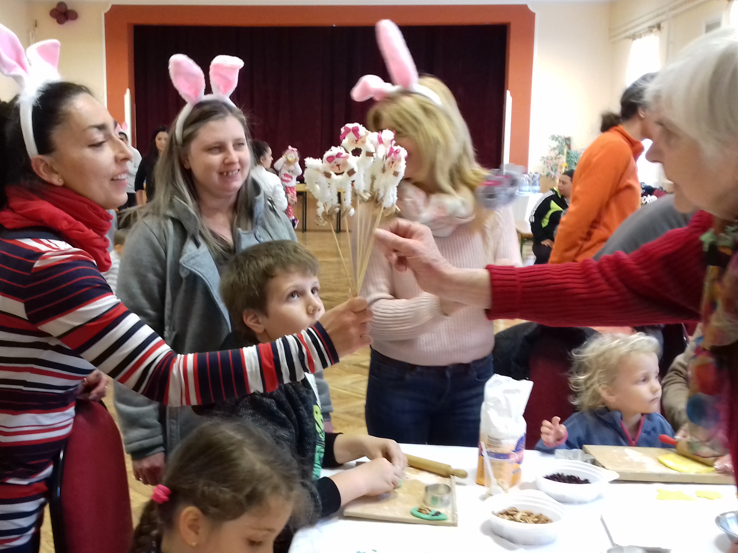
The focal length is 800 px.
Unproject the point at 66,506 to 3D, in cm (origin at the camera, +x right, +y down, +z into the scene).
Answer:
(-50, 38, 128)

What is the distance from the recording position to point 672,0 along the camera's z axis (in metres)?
9.56

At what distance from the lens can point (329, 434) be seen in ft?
6.04

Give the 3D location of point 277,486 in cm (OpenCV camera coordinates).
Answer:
(-13, 31, 115)

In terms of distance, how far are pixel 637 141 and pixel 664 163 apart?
253 cm

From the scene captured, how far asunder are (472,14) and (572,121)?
6.93ft

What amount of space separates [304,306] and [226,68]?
2.45ft

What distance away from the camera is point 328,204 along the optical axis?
1397 mm

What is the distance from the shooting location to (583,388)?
2282 millimetres

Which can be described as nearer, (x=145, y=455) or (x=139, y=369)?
(x=139, y=369)

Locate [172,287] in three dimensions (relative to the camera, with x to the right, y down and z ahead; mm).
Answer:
(-467, 26, 1885)

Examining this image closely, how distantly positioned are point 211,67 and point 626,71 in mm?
10234

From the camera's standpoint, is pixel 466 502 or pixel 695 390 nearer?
pixel 695 390

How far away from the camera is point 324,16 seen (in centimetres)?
1124

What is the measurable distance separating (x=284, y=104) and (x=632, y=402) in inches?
487

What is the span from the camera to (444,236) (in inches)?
83.2

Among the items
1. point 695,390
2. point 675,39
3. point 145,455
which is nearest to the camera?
point 695,390

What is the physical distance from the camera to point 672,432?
91.1 inches

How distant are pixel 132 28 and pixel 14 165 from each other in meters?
11.5

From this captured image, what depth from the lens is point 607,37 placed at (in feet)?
39.3

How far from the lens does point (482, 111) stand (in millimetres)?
13665

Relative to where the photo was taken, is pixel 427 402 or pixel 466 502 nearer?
pixel 466 502

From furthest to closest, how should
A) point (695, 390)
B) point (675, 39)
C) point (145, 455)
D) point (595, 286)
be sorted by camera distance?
1. point (675, 39)
2. point (145, 455)
3. point (595, 286)
4. point (695, 390)
